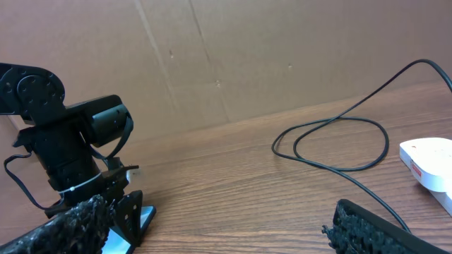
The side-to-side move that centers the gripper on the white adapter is 26.1cm to the right.
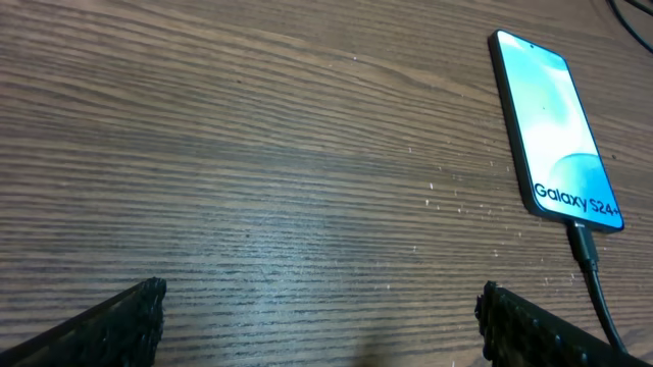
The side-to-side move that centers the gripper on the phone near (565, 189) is 14.9cm to the right.
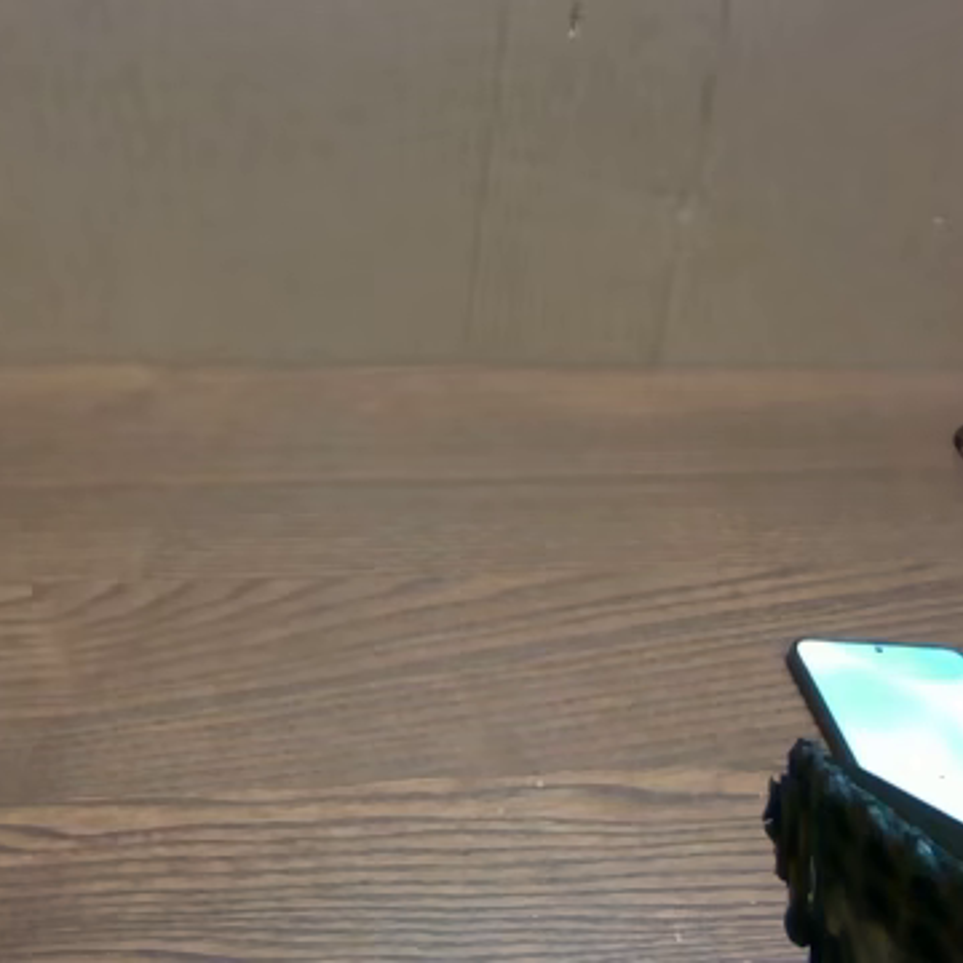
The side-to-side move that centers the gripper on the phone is 20.8cm to the right.
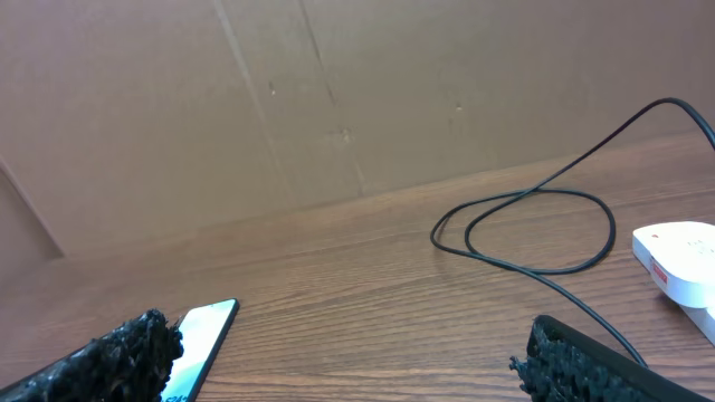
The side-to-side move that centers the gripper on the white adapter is 25.1cm to the right.
